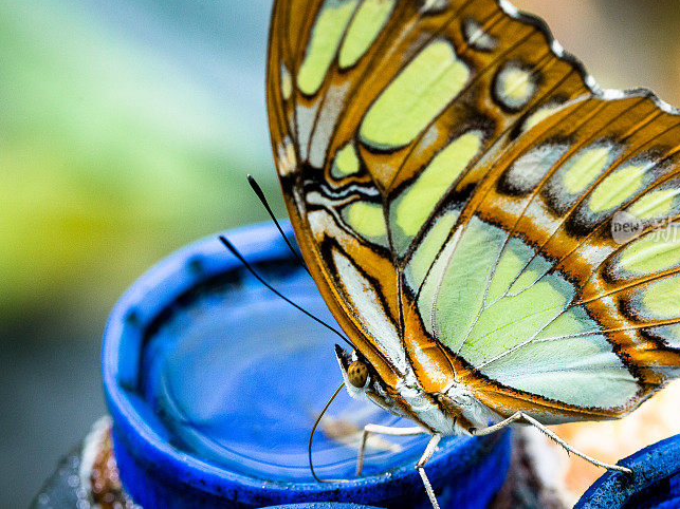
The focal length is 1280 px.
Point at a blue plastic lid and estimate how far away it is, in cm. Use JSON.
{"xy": [255, 395], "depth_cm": 11.7}
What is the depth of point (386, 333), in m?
0.105
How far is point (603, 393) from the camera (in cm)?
10.9
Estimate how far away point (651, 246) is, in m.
0.106
